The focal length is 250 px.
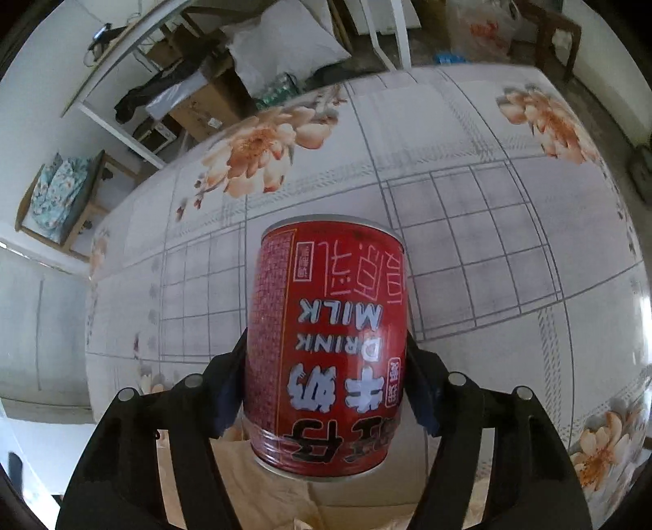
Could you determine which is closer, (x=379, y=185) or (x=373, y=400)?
(x=373, y=400)

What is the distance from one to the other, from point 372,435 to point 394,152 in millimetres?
177

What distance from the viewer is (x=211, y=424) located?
0.063 meters

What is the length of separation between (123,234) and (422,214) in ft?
1.160

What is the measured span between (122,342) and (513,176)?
0.401 meters

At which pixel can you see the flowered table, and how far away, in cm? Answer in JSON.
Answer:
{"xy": [468, 228], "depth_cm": 13.8}

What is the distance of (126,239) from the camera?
252 millimetres

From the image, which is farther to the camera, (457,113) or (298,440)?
(457,113)

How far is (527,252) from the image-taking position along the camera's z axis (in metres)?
0.122

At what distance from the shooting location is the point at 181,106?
79.2cm

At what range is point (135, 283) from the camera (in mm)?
219

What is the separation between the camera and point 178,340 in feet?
0.584

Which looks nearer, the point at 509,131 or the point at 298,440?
the point at 298,440

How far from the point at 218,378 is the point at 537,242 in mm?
193

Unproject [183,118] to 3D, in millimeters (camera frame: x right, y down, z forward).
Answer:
(-620, -676, 832)

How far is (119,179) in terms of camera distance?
105.3 centimetres

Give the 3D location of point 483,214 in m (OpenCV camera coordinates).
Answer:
(0.105, -0.037, 0.137)

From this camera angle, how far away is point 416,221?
149 millimetres

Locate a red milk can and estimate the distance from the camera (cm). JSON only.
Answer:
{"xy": [330, 342], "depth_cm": 7.3}
